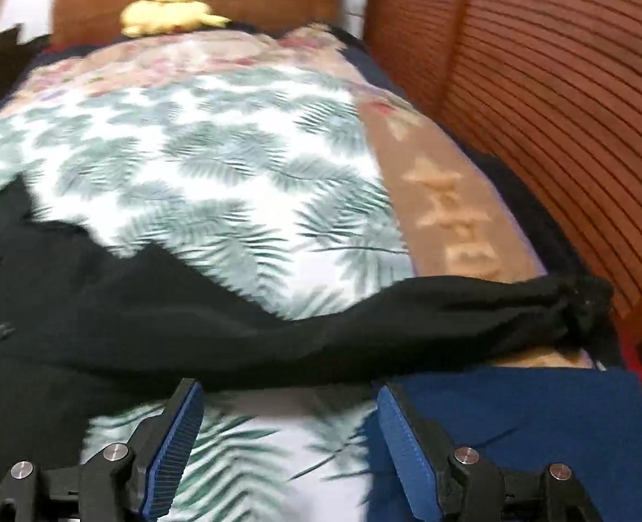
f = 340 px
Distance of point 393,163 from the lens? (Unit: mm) Approximately 396 millimetres.
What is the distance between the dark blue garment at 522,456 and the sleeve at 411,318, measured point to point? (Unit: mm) Approximately 106 millimetres.
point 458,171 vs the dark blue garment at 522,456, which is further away My answer is point 458,171.
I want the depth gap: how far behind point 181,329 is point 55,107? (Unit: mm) Around 495 millimetres, I think.
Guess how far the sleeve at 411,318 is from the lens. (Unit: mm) The camera is 202 millimetres from the sleeve at 411,318.
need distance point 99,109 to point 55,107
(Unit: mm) Just about 254 millimetres.
